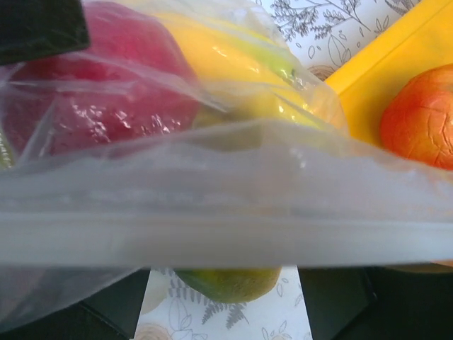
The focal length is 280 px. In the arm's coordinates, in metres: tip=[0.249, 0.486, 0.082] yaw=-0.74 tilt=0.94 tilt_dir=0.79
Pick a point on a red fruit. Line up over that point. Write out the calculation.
Red fruit: at (417, 120)
Spot straight below the gripper: (221, 204)
Error right in the picture ~ 0.114 m
Error up in the picture ~ 0.051 m
Picture right, in the arm's axes = (cos(yaw), sin(yaw)) = (cos(-0.74), sin(-0.74)) = (0.738, -0.674)
Picture up, in the arm's axes = (-sin(yaw), cos(yaw)) = (0.674, 0.738)
Move = error right * picture right + error up * picture up = 0.114 * (0.738, -0.674) + 0.051 * (0.674, 0.738) = (0.119, -0.039) m
New position = tip + move = (0.249, 0.486) + (0.119, -0.039) = (0.368, 0.447) m
Length of the move = sqrt(0.119**2 + (-0.039)**2) = 0.125 m
Lined up to begin with (within 0.02 m)? 0.125 >= 0.02, so no
